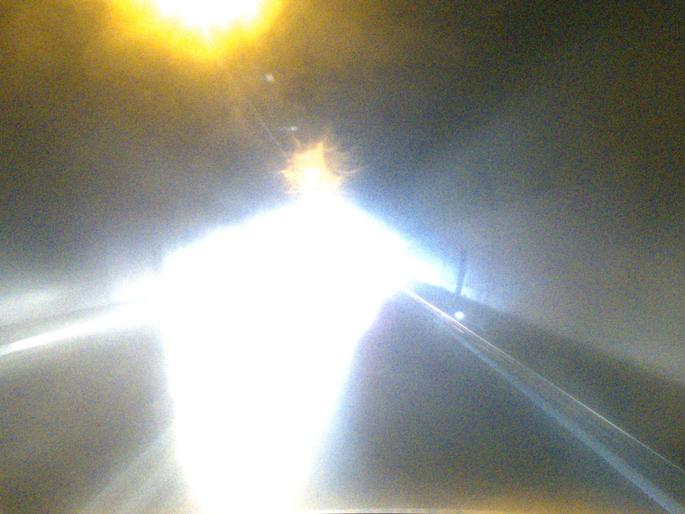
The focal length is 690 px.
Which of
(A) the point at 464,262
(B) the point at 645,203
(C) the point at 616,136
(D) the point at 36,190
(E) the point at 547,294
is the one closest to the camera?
(B) the point at 645,203

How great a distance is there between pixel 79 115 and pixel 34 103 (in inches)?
76.0

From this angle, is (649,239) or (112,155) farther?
(112,155)

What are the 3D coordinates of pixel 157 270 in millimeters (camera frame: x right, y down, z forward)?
(-6512, 469, 24673)

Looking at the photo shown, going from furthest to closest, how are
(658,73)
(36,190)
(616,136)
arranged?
(36,190) > (616,136) > (658,73)

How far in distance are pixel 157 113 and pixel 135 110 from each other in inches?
21.0

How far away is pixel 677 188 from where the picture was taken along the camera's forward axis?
25.6ft

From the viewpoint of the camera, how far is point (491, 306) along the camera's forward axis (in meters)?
17.7

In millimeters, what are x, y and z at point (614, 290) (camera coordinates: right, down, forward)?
(3857, 446, 9634)

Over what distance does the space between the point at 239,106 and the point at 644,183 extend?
11289mm

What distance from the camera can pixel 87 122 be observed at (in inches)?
635

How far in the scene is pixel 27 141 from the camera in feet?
45.5

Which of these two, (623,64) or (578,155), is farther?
(578,155)

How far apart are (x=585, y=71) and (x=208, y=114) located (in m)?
10.9

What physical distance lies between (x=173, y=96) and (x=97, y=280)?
5.25m

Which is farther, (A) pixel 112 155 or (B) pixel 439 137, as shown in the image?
(B) pixel 439 137

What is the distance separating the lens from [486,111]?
15936mm

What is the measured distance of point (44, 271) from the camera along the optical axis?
50.3 feet

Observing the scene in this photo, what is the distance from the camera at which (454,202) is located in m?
25.5

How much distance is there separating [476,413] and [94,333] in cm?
885

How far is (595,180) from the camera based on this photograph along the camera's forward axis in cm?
1047

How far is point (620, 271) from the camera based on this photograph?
31.6ft

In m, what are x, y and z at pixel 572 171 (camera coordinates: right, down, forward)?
(3.89, -1.38, 11.52)
